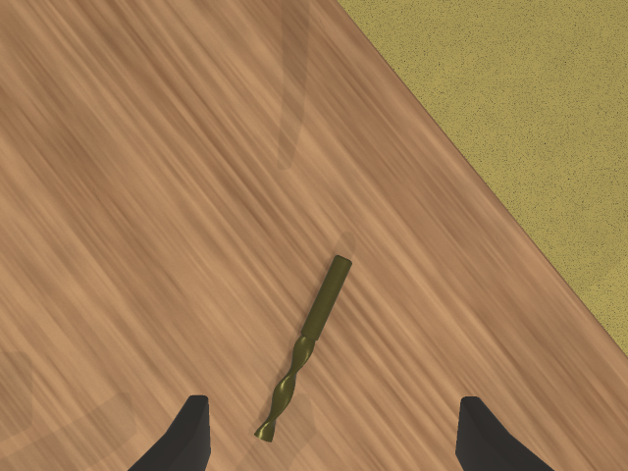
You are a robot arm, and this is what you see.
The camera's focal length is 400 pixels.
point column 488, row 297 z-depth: 222 mm
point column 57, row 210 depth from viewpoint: 218 mm
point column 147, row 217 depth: 219 mm
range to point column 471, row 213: 225 mm
